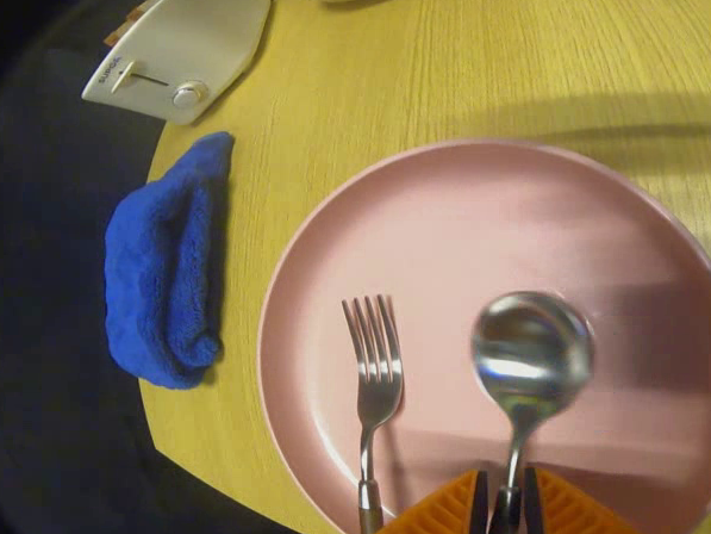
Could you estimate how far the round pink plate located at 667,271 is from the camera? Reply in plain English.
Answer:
From where the picture was taken, the round pink plate located at 667,271 is about 9.2cm away.
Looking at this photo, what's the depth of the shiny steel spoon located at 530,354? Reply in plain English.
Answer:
From the viewpoint of this photo, the shiny steel spoon located at 530,354 is 12.1cm away.
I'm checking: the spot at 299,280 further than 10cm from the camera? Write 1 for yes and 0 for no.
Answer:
1
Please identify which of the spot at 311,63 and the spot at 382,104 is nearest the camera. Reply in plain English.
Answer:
The spot at 311,63 and the spot at 382,104 differ in depth, and the closer of them is the spot at 382,104.
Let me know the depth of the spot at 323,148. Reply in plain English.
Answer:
The spot at 323,148 has a depth from the camera of 22.3cm.
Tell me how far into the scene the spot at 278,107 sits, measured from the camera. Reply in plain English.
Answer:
The spot at 278,107 sits 26.8cm from the camera.
